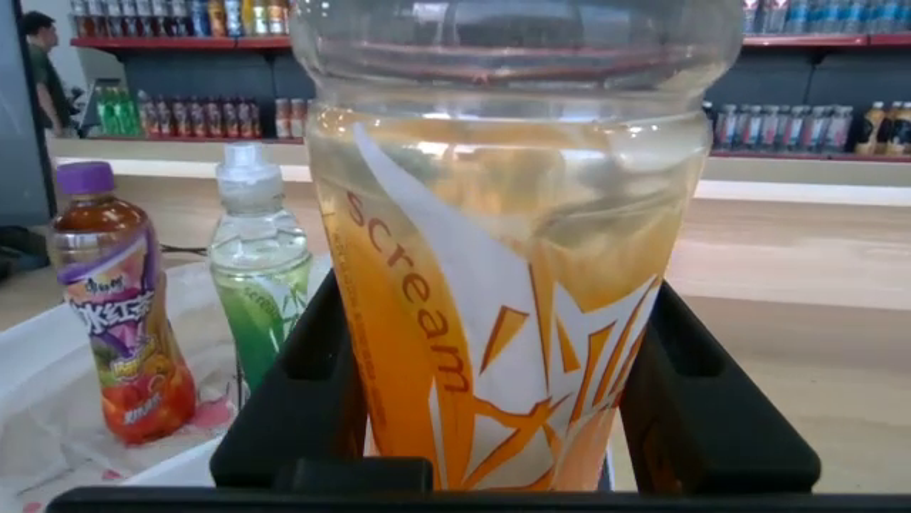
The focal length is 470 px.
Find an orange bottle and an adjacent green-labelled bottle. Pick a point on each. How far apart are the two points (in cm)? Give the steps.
Orange bottle: pixel (106, 255), depth ≈ 30.9 cm
Adjacent green-labelled bottle: pixel (261, 258), depth ≈ 29.7 cm
Offset in the image plane ≈ 11.0 cm
Depth offset = 30.9 − 29.7 = 1.2 cm
Total distance = √(offset in the image plane² + depth offset²) = √(11.0² + 1.2²) = 11.1 cm
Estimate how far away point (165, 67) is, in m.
1.981
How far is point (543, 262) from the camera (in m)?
0.065
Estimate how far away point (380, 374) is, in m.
0.078
